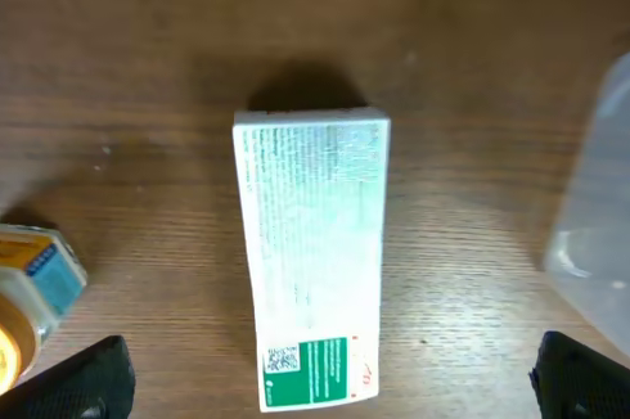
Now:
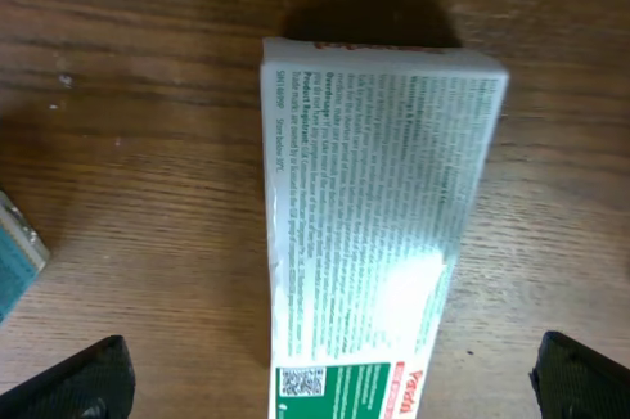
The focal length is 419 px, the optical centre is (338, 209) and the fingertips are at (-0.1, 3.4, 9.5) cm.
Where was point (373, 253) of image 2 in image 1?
[320, 248]
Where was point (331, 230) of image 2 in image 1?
[288, 232]
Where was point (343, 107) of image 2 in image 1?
[286, 148]
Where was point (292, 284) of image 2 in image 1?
[265, 273]
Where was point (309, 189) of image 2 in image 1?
[270, 203]
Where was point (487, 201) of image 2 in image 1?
[410, 212]
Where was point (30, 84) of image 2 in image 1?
[81, 154]
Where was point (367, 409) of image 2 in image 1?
[336, 381]
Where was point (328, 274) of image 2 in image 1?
[290, 264]
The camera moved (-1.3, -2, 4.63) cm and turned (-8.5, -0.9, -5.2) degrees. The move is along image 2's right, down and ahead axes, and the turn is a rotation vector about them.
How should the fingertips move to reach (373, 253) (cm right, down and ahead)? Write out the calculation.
Same point in image 1: (320, 248)
Lens distortion: small
With the camera's turn undone = (320, 248) rotated by (8.5, 0.9, 5.2) degrees = (326, 184)
Disparity in y = 184 - 253 = -69 px
Pixels from centre = 184 - 209 = -25 px
Depth = (focal length · move down - pixels from centre · move ahead) / disparity = (419 · (-2) - (-25) · 4.63) / (-69) = (-838 - (-115.75)) / (-69) = -722.25 / (-69) = 10.5 cm
Right of the camera = (x - centre x) · depth / focal length = (373 - 338) · 10.5 / 419 = 0.9 cm
Down from the camera = (y - centre y) · depth / focal length = (253 - 209) · 10.5 / 419 = 1.1 cm
Offset = (right, down, depth) - fingertips = (0.9, 1.1, 10.5) - (-0.1, 3.4, 9.5) = (1.0, -2.3, 1.0) cm
Would the fingertips close on that exact spot? no
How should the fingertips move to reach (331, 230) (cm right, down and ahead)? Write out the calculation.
Same point in image 1: (288, 232)
Lens distortion: small
With the camera's turn undone = (288, 232) rotated by (8.5, 0.9, 5.2) degrees = (295, 165)
Disparity in y = 165 - 230 = -65 px
Pixels from centre = 165 - 209 = -44 px
Depth = (focal length · move down - pixels from centre · move ahead) / disparity = (419 · (-2) - (-44) · 4.63) / (-65) = (-838 - (-203.72)) / (-65) = -634.28 / (-65) = 9.8 cm
Right of the camera = (x - centre x) · depth / focal length = (331 - 338) · 9.8 / 419 = -0.2 cm
Down from the camera = (y - centre y) · depth / focal length = (230 - 209) · 9.8 / 419 = 0.5 cm
Offset = (right, down, depth) - fingertips = (-0.2, 0.5, 9.8) - (-0.1, 3.4, 9.5) = (-0.1, -2.9, 0.3) cm
Would the fingertips close on that exact spot? no
